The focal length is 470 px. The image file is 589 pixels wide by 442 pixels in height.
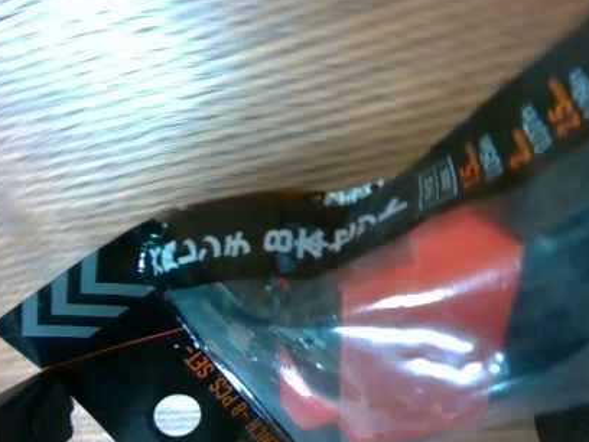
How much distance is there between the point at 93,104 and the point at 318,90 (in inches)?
1.60

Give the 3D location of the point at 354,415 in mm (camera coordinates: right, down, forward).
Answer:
(10, 33, 79)

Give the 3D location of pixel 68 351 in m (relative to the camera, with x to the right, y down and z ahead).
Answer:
(-0.047, 0.027, 0.097)

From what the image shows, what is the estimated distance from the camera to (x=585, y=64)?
6.3 centimetres

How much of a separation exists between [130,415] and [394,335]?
64 mm

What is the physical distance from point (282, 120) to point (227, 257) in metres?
0.026

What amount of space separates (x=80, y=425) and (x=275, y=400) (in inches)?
3.00

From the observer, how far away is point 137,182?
0.090 meters

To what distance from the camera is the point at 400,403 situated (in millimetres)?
75

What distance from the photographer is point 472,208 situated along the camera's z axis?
2.66 inches

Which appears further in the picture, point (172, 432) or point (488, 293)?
point (172, 432)

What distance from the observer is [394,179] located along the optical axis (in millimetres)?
79

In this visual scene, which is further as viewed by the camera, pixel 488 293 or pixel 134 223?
pixel 134 223

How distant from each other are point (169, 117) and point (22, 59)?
0.090ft

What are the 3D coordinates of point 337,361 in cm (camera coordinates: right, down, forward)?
(0.7, 2.3, 7.7)

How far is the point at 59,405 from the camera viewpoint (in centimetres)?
9.3

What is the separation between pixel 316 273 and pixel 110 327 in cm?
4.5

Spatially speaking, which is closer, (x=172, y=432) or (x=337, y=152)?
(x=337, y=152)

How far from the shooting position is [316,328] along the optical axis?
0.077m

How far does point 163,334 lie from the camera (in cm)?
9.4

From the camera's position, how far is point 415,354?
71 millimetres
